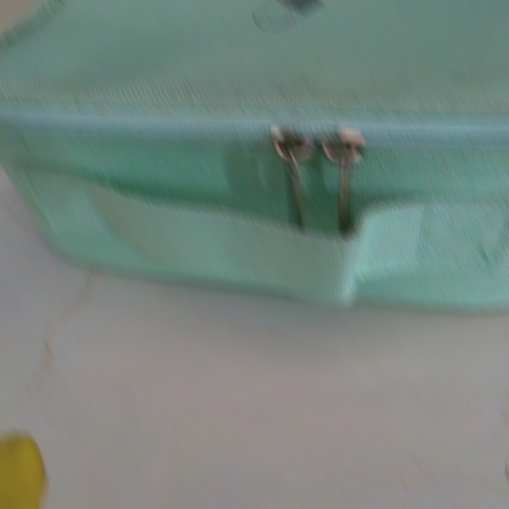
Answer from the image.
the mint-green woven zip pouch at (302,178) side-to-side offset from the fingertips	0.009 m to the right
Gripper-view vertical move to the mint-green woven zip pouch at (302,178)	up
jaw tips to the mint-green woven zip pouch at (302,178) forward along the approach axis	0.078 m
